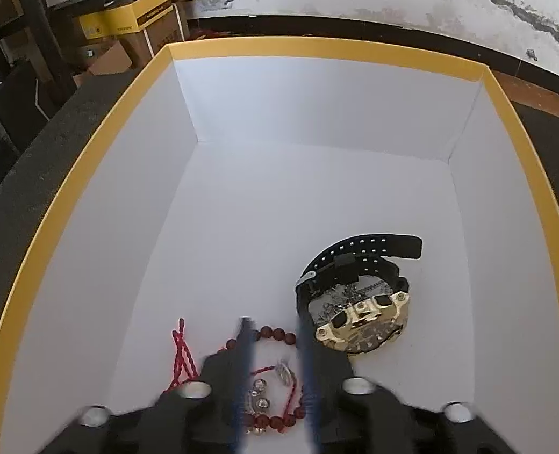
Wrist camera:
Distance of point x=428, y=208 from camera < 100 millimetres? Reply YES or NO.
NO
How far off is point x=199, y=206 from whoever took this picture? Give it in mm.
256 millimetres
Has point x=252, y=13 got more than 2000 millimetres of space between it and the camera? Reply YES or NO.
NO
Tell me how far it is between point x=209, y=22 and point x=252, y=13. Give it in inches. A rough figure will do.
9 inches
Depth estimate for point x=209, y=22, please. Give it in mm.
1364 millimetres
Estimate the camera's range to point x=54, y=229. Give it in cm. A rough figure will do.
13 centimetres
